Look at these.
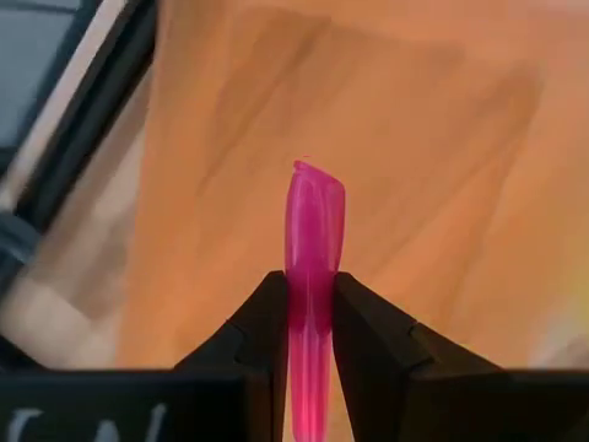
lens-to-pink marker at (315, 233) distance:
9.6 cm.
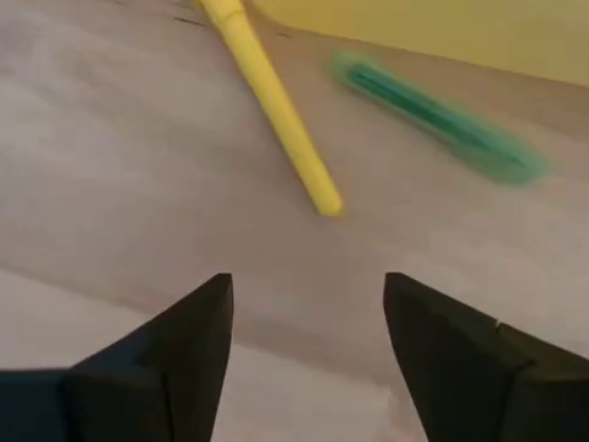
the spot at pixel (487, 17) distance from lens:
14.8 cm.
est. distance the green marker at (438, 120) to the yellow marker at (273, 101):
6.3 cm.
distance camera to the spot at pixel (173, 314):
7.8 cm.
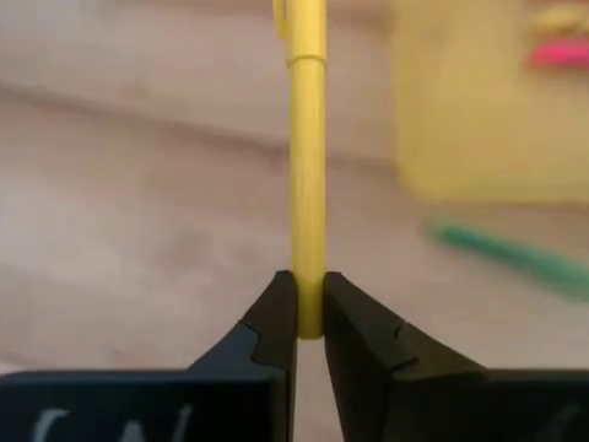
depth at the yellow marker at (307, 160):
10.8 cm.
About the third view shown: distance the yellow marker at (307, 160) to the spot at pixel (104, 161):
14.5 cm.
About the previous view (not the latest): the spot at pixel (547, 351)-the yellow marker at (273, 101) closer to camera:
The spot at pixel (547, 351).
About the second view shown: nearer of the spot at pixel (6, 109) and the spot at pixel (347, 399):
The spot at pixel (6, 109).
